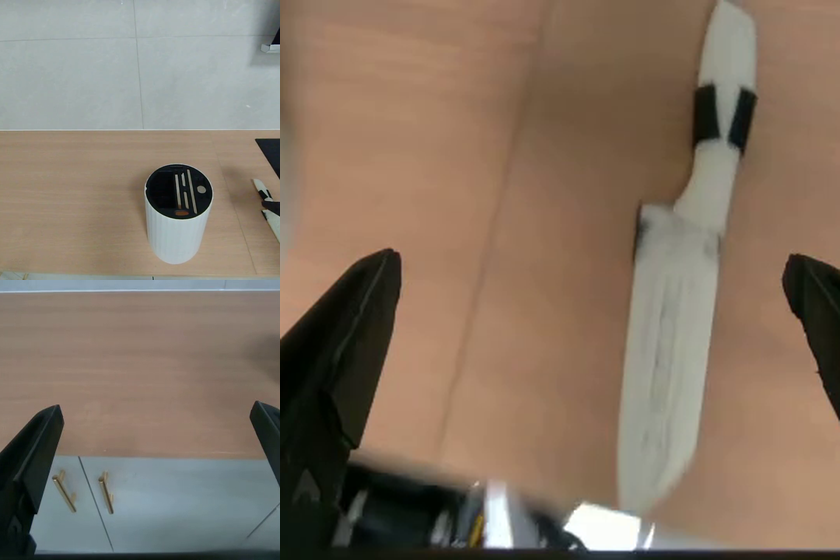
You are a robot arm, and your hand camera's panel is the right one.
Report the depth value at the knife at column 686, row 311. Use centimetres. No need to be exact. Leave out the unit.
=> 28
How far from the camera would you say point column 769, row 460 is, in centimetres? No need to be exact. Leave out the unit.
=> 29
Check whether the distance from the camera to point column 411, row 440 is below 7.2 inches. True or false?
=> false
